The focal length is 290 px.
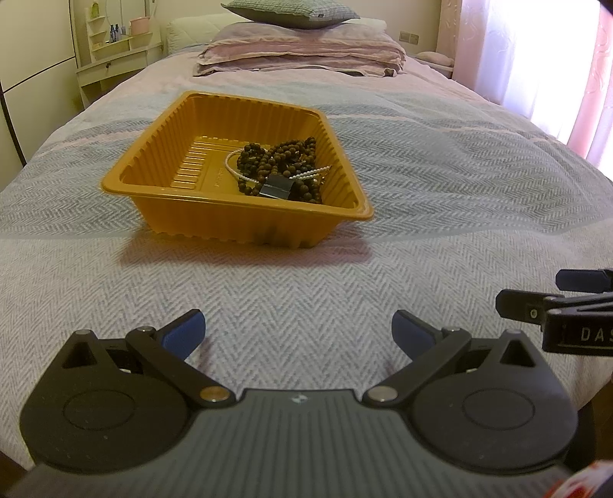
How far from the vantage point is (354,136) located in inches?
16.47

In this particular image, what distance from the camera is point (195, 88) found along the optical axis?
615 millimetres

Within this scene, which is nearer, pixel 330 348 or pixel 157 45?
pixel 330 348

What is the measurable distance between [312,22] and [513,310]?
0.99m

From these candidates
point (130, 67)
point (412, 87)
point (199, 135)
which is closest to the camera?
point (199, 135)

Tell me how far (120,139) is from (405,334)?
563 millimetres

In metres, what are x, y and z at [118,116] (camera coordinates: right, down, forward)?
(-0.421, -0.293, 0.509)

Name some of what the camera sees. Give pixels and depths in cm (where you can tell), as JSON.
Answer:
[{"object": "bed", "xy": [307, 291], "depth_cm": 19.0}, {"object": "orange tray", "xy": [184, 179], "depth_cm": 29.4}, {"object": "thin white pearl strand", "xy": [234, 168]}]

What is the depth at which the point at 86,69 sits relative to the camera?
1.24 meters

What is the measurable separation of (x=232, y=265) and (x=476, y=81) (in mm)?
2011

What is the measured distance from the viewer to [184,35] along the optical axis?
4.475 ft

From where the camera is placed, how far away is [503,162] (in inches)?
15.93

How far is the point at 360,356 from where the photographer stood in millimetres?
160

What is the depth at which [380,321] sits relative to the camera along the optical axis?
0.587ft

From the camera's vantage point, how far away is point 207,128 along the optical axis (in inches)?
14.71

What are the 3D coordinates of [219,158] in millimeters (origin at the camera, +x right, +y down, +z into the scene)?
(-103, -108, 342)

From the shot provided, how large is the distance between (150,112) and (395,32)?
2.07 metres

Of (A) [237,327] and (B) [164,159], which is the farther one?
(B) [164,159]
